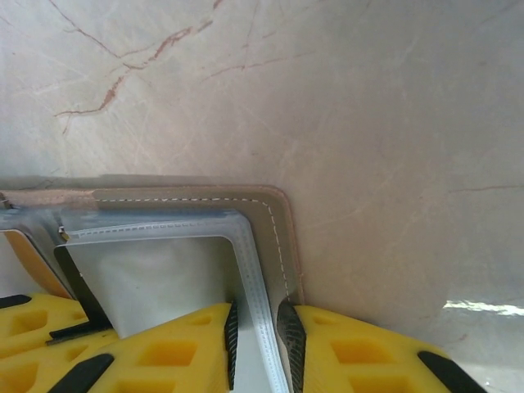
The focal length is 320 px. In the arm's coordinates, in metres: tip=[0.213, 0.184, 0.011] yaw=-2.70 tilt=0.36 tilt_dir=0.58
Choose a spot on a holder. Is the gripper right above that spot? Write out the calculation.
Holder: at (282, 214)
Where the gripper would land: (263, 318)
Gap right in the image ≈ 0.004 m
Gap up in the image ≈ 0.034 m
Image right, in the arm's axes = (cos(yaw), sin(yaw)) = (cos(-2.70), sin(-2.70)) = (-0.904, -0.427)
Image up, in the arm's axes = (-sin(yaw), cos(yaw)) = (0.427, -0.904)
Move = gap right × image right + gap up × image up = 0.004 × (-0.904, -0.427) + 0.034 × (0.427, -0.904) = (0.011, -0.032) m
Target = tip + move = (0.213, 0.184) + (0.011, -0.032) = (0.224, 0.152) m
Length of the move = √(0.011² + (-0.032)²) = 0.034 m
Lined up (within 0.02 m)? 0.034 ≥ 0.02, so no
